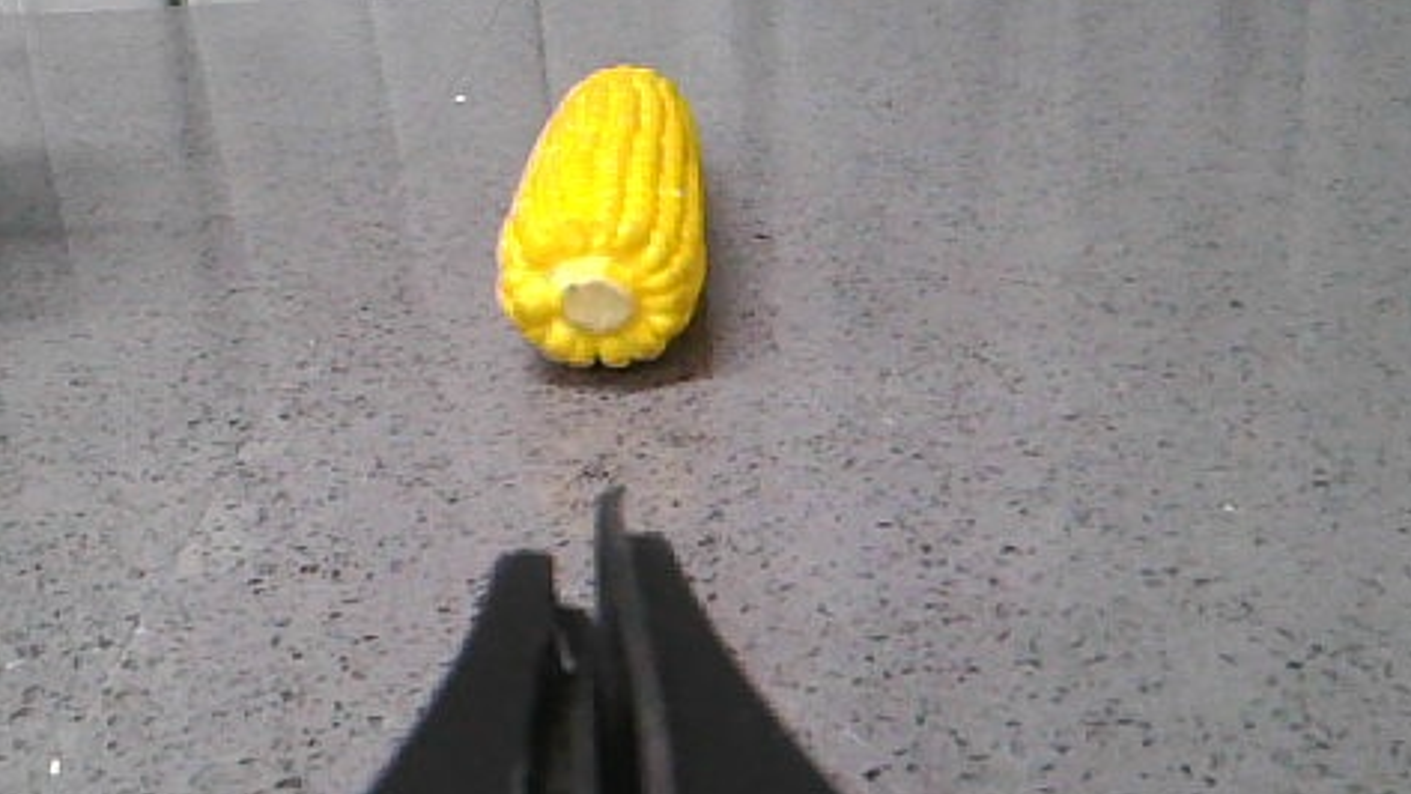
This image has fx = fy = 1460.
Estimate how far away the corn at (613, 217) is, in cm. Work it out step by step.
Actual size ≈ 5.0 cm
Endpoints: (505, 217), (705, 217)
Size in the image = 705 - 505 = 200 px
Distance = focal length * actual size / size in the image = 1460 * 5.0 / 200 = 36.5 cm
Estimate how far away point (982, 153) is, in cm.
48.3
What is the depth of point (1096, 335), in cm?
36.0
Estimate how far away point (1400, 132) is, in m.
0.466
